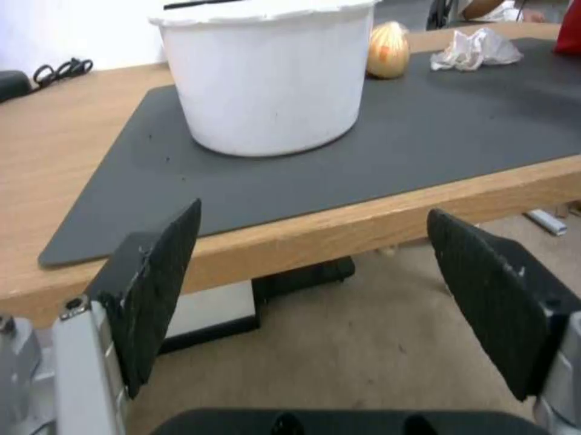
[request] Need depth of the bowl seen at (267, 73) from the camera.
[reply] The depth is 240 mm.
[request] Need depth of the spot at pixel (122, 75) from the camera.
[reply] The depth is 646 mm.
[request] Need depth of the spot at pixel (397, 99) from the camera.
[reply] The depth is 385 mm.
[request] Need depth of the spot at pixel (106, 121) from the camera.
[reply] The depth is 415 mm.
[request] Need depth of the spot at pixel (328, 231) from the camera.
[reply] The depth is 209 mm.
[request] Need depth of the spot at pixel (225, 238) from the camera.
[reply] The depth is 207 mm.
